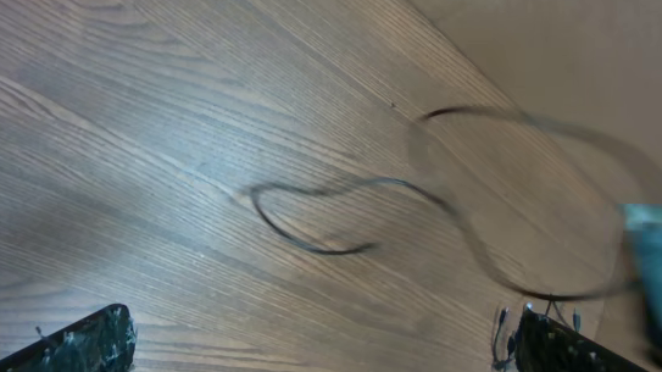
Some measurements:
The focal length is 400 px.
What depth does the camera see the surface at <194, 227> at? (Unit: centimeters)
45.1 cm.

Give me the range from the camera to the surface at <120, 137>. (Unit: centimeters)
41.2 cm.

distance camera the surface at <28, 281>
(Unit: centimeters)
37.6 cm.

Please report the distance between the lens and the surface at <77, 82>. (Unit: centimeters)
39.2 cm.

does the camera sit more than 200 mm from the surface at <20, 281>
Yes.

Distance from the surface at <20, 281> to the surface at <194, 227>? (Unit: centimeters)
16.6 cm.

